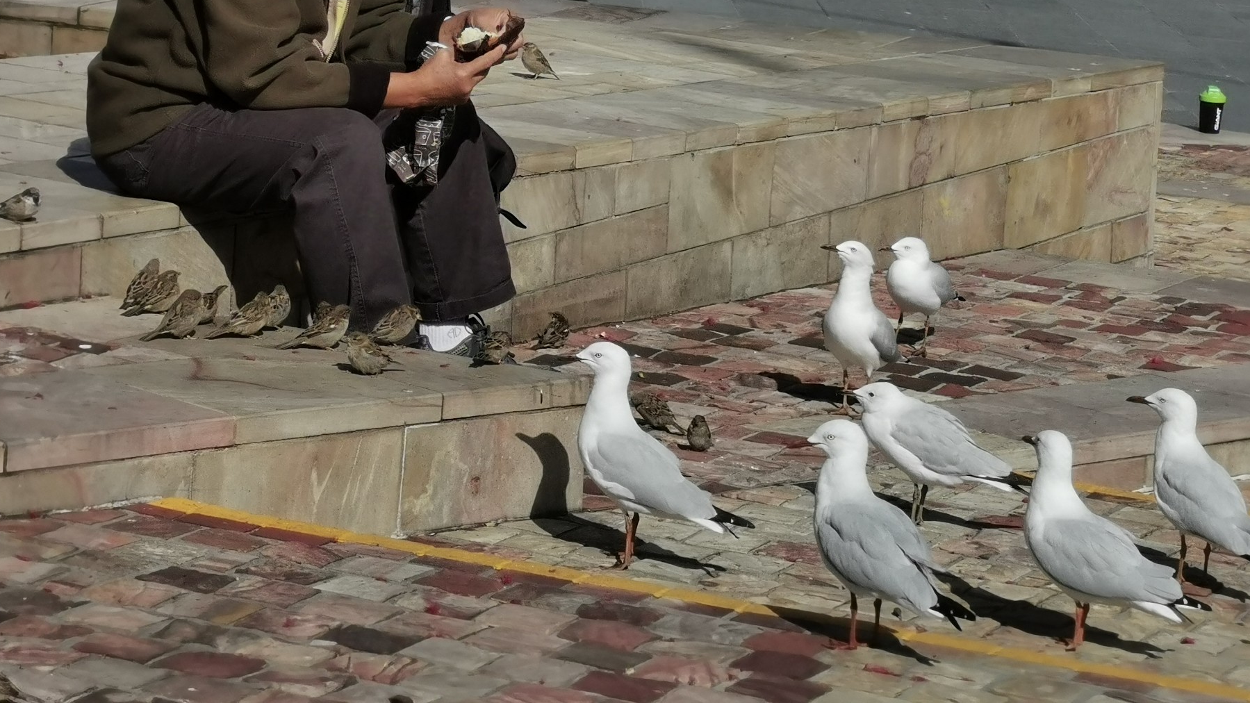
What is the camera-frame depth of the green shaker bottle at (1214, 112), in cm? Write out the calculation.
Edge pixels: (1213, 84), (1211, 133)
Real span parallel to the image plane ≈ 30.3 cm
Span in pixels = sqrt((1213 - 1211)^2 + (133 - 84)^2) = 49 px
Focal length ≈ 4180 px
Depth = focal length * real span / span in pixels = 4180 * 30.3 / 49 = 2584.8 cm
